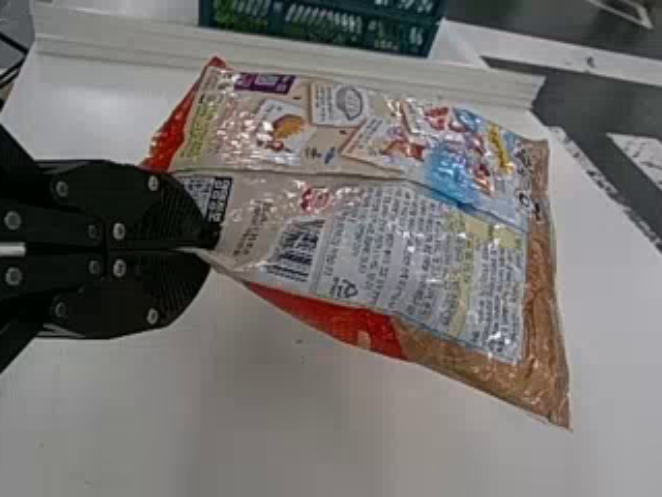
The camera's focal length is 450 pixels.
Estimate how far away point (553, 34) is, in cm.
377.4
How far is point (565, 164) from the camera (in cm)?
53.2
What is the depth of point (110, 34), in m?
0.465
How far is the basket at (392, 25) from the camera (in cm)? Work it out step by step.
Real size ≈ 26.9 cm
Edge pixels: (220, 27), (437, 27)
Size in the image = 437 − 220 = 217 px
Depth = focal length × real size ÷ size in the image = 450 × 26.9 ÷ 217 = 55.8 cm
